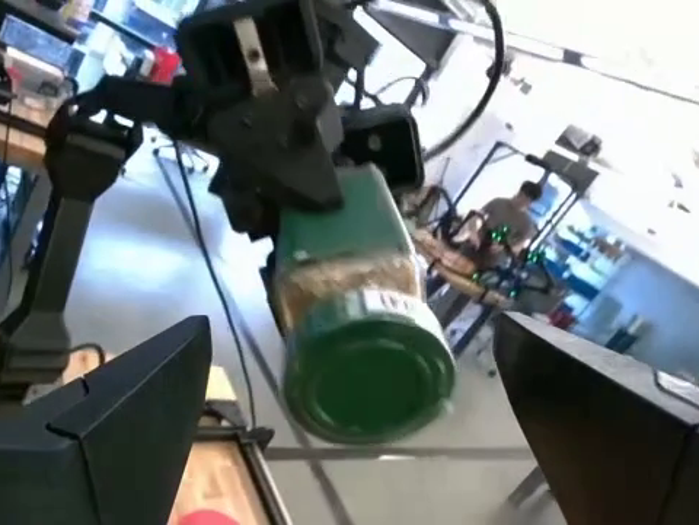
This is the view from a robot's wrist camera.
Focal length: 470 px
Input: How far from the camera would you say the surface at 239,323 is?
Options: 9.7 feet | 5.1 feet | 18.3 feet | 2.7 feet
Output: 9.7 feet
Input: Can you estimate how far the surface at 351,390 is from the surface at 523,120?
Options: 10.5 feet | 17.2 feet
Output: 17.2 feet
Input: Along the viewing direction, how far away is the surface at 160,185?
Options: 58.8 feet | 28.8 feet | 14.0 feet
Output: 14.0 feet
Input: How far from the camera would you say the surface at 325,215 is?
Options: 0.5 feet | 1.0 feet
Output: 0.5 feet
